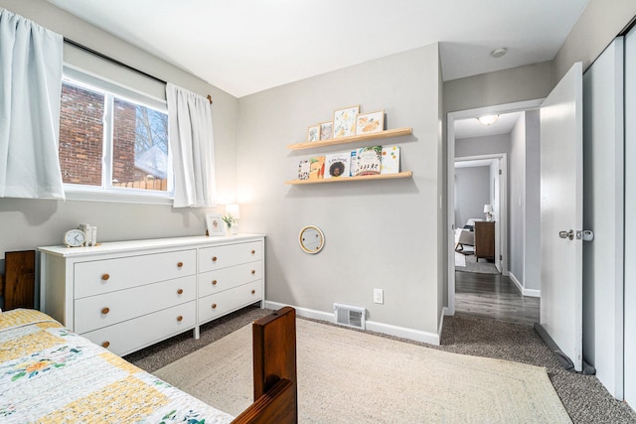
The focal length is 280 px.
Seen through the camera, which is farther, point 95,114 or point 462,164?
point 462,164

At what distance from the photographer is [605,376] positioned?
160 cm

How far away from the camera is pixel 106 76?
2154 millimetres

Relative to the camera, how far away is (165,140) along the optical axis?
2.64m

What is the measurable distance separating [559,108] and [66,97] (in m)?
3.60

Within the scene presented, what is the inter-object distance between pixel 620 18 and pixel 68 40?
3.39 meters

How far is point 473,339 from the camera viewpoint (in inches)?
90.0

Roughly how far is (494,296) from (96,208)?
14.2ft

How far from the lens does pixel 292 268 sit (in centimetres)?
289

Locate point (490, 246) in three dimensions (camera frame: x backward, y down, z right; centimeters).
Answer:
(-592, 75, 370)

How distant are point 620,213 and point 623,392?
97 centimetres

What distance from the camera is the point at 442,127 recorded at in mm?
2705

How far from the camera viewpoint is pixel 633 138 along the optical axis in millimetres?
1417

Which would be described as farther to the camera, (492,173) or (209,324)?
(492,173)

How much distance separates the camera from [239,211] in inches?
129

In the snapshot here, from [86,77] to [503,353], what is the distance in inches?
146

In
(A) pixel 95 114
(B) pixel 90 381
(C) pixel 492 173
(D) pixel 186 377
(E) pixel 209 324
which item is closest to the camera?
(B) pixel 90 381

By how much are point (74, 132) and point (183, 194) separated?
34.9 inches

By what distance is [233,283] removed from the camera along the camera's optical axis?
2.61m

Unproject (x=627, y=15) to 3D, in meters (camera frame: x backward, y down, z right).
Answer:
(-1.42, -1.02, 1.60)

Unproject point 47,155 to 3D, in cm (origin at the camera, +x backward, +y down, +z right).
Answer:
(-177, -36, -174)

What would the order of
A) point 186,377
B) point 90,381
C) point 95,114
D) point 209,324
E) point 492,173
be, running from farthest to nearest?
1. point 492,173
2. point 209,324
3. point 95,114
4. point 186,377
5. point 90,381
